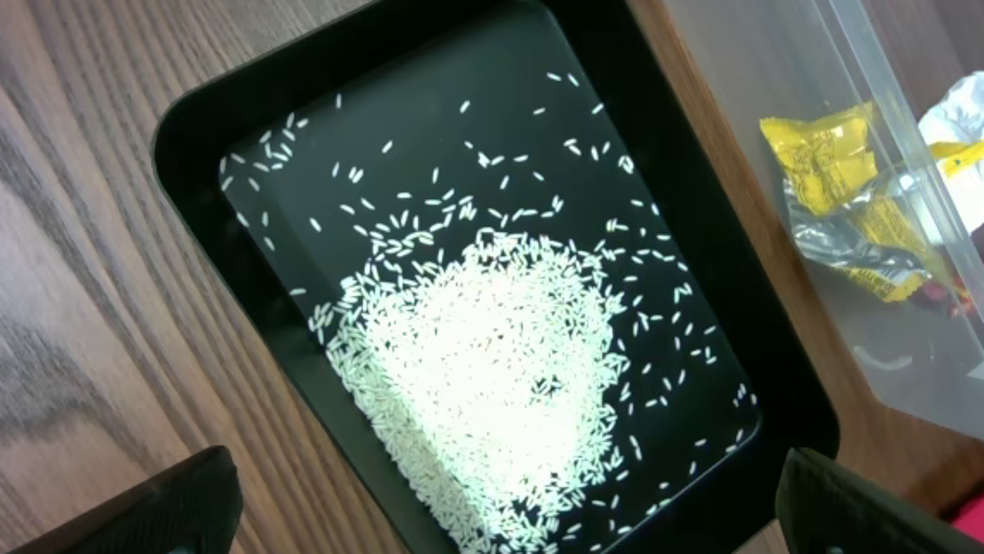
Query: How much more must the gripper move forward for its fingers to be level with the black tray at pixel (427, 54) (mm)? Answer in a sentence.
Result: Projected onto the approach axis, the distance from the fingertips to the black tray at pixel (427, 54) comes to 190 mm.
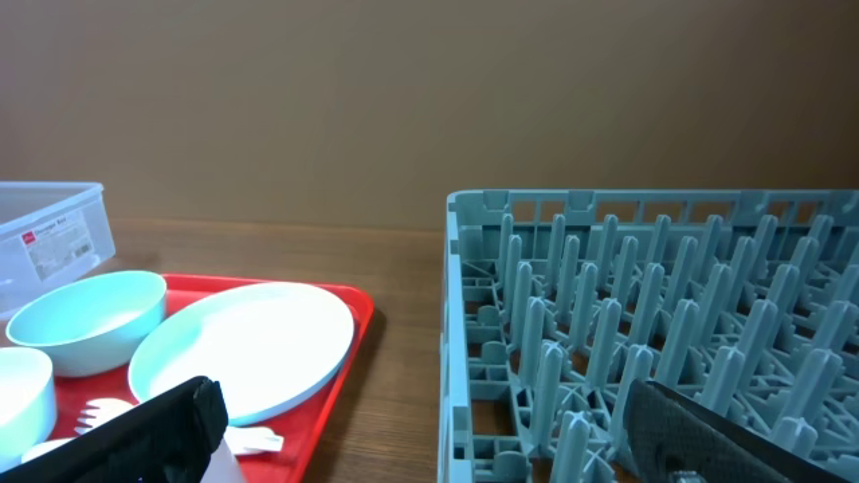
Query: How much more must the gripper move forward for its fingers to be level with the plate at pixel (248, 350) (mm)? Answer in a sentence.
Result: Projected onto the approach axis, the distance from the fingertips to the plate at pixel (248, 350) comes to 246 mm.
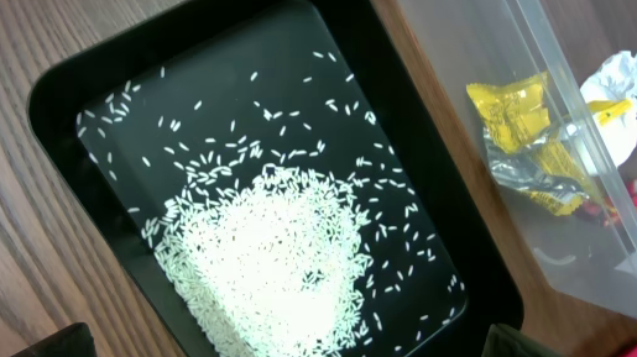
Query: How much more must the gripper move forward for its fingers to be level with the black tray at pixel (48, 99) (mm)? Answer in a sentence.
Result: Projected onto the approach axis, the distance from the fingertips to the black tray at pixel (48, 99) comes to 127 mm.
